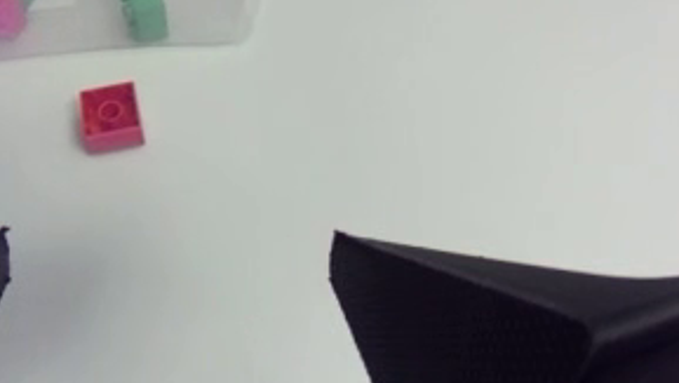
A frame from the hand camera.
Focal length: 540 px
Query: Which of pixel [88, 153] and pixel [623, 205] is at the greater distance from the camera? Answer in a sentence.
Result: Pixel [623, 205], it's more distant.
